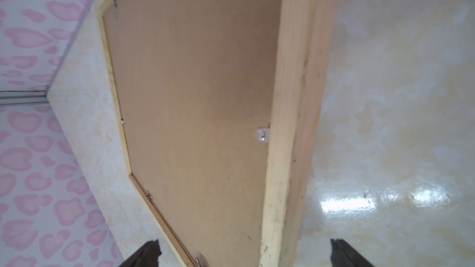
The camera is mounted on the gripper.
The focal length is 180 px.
[INFO] the brown backing board at (192, 41) lateral displacement from the fingertips (meters): left by 0.044
[INFO] the brown backing board at (192, 41) depth along approach from the jaw tips (meters): 0.126
